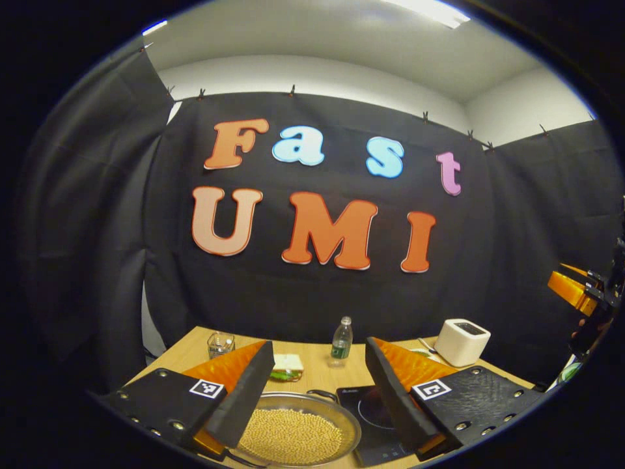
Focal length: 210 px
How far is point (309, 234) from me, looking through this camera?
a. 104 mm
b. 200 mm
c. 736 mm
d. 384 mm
c
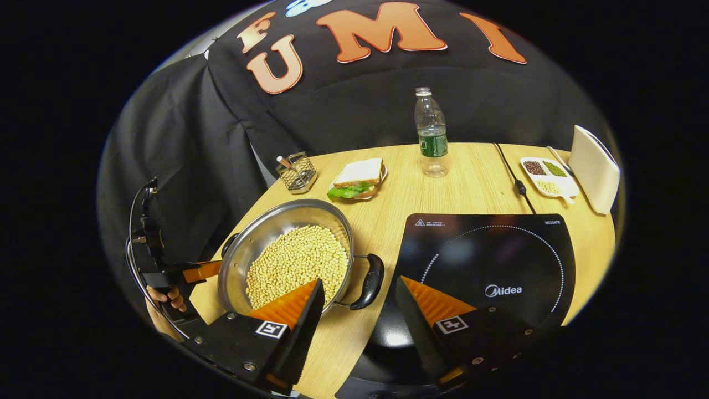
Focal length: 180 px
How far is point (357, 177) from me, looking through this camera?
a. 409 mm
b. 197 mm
a
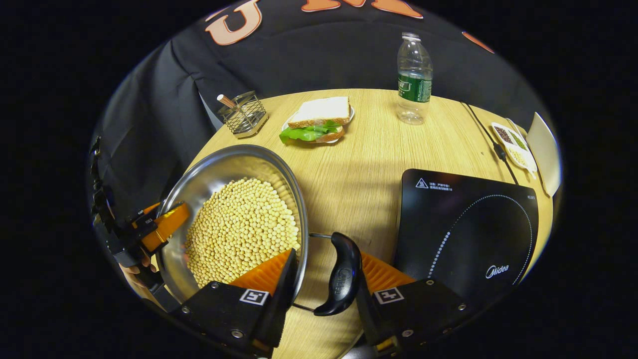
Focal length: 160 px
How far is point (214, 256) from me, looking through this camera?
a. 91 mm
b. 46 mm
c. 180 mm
c
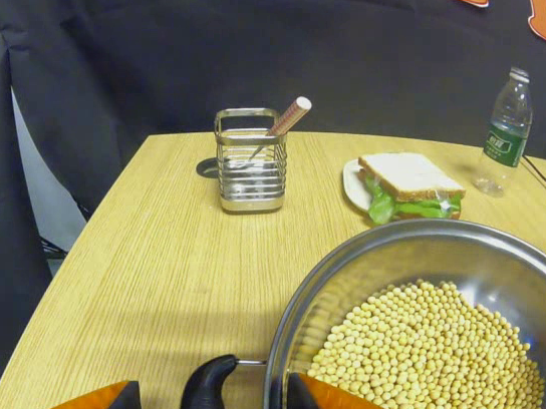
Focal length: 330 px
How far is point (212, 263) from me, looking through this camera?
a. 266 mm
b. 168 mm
a
